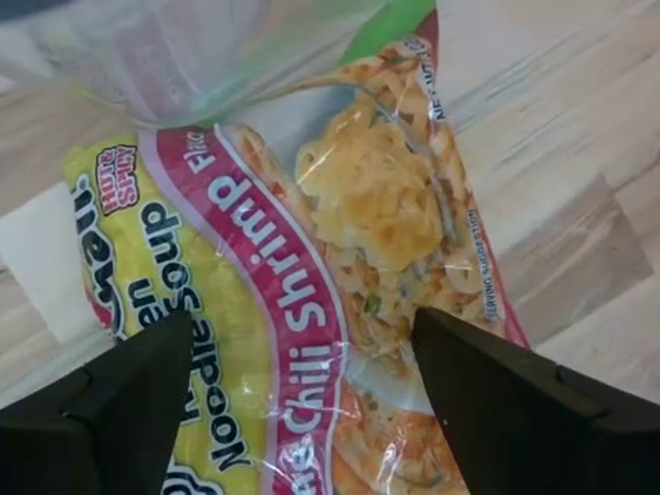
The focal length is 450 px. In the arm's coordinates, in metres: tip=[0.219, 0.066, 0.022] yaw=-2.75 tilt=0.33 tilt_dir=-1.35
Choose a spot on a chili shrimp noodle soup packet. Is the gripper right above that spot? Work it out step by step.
Chili shrimp noodle soup packet: at (294, 303)
Where the gripper would land: (310, 329)
Gap right in the picture ≈ -0.005 m
Gap up in the picture ≈ 0.007 m
Picture right, in the arm's axes = (cos(yaw), sin(yaw)) = (cos(-2.75), sin(-2.75)) = (-0.924, -0.382)
Picture up, in the arm's axes = (-sin(yaw), cos(yaw)) = (0.382, -0.924)
Move = gap right × picture right + gap up × picture up = -0.005 × (-0.924, -0.382) + 0.007 × (0.382, -0.924) = (0.007, -0.005) m
New position = tip + move = (0.219, 0.066) + (0.007, -0.005) = (0.226, 0.061) m
Length of the move = √(0.007² + (-0.005)²) = 0.009 m
Lined up (within 0.02 m)? 0.009 < 0.02, so yes
